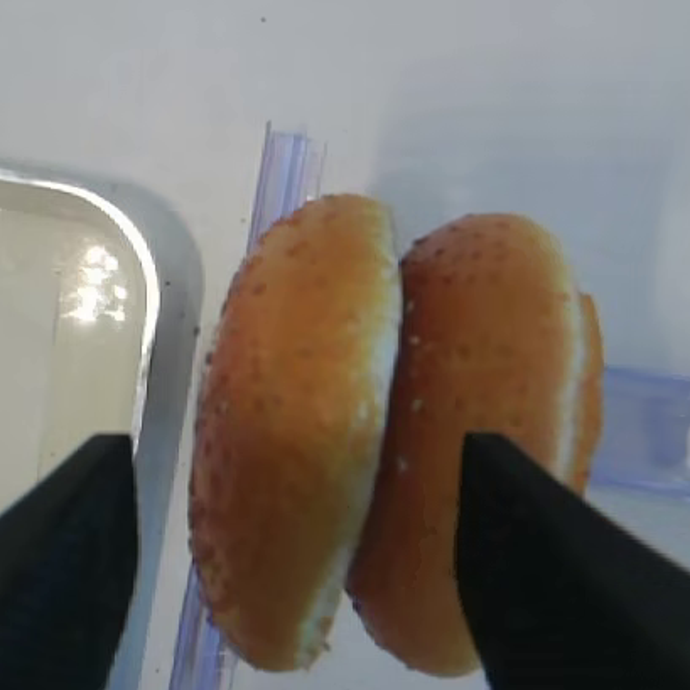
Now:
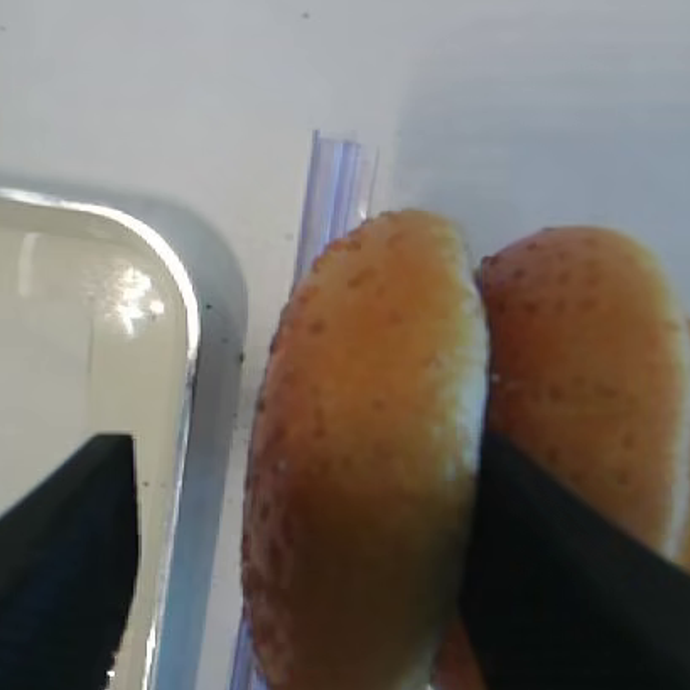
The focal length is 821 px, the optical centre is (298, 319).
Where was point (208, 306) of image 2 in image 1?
[167, 282]
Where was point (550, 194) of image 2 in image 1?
[484, 189]
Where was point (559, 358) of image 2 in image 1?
[467, 323]
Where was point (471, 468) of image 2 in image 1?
[381, 406]
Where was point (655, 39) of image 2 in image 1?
[579, 51]
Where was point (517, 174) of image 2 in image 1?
[454, 169]
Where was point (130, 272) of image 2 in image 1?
[97, 251]
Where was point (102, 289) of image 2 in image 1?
[69, 266]
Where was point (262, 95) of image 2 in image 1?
[223, 88]
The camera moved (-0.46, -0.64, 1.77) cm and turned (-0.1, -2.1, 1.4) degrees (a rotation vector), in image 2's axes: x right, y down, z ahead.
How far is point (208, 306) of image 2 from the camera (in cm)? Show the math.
Match in image 1: (167, 282)
Lens distortion: small
Corrected for the turn = (167, 282) rotated by (0.1, 2.1, -1.4) degrees = (197, 284)
Disparity in y = 284 - 306 = -22 px
Pixels from centre = 284 - 319 = -35 px
Depth = (focal length * move down - pixels from centre * move ahead) / disparity = (821 * (-0.64) - (-35) * 1.77) / (-22) = (-525.44 - (-61.95)) / (-22) = -463.49 / (-22) = 21.1 cm
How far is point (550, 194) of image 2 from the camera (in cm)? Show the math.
Match in image 1: (484, 189)
Lens distortion: small
Corrected for the turn = (484, 189) rotated by (0.1, 2.1, -1.4) degrees = (513, 181)
Disparity in x = 513 - 550 = -37 px
Pixels from centre = 513 - 298 = 215 px
Depth = (focal length * move right - pixels from centre * move ahead) / disparity = (821 * (-0.46) - 215 * 1.77) / (-37) = (-377.66 - 380.55) / (-37) = -758.21 / (-37) = 20.5 cm
